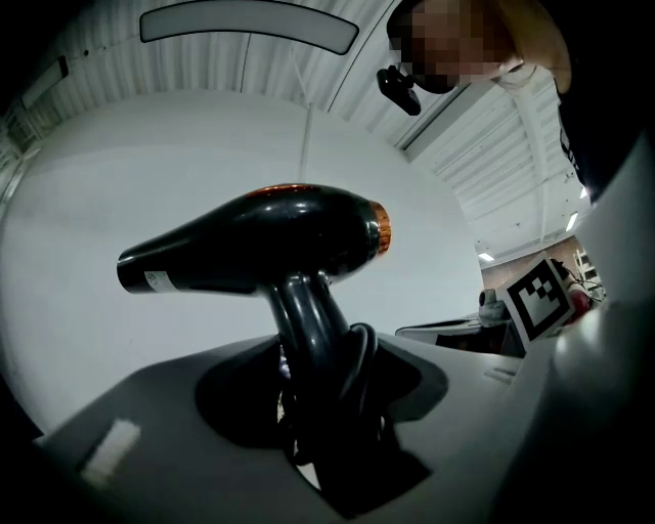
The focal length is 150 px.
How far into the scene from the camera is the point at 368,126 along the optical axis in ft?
3.594

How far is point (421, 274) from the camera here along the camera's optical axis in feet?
2.509

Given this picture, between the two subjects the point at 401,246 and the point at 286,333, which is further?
the point at 401,246

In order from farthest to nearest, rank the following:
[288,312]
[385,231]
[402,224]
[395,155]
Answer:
[395,155] > [402,224] > [385,231] > [288,312]

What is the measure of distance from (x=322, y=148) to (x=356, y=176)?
0.250 m

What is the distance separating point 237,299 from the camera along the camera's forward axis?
41.1 centimetres

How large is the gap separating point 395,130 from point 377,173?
737mm

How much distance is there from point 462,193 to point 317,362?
2690 mm

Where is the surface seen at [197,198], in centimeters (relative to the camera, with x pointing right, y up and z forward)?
(-46.6, 22.4, 43.2)

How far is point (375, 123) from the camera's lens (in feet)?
3.485

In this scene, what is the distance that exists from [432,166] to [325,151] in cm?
141.4

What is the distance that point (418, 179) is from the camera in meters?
1.160

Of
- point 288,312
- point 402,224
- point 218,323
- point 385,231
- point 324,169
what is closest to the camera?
point 288,312

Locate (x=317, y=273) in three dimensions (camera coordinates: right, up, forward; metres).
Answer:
(-0.007, -0.009, 0.103)

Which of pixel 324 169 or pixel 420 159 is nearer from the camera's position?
pixel 324 169

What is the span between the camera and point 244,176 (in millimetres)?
527

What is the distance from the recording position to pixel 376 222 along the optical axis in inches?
4.61

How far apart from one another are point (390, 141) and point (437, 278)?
52.21 inches

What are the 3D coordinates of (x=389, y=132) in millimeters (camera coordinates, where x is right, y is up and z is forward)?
(572, 1187, 1131)

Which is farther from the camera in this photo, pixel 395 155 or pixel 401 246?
pixel 395 155

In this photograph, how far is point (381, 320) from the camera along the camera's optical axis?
22.86 inches

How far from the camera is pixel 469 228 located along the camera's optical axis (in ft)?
4.708

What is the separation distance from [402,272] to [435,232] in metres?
0.562
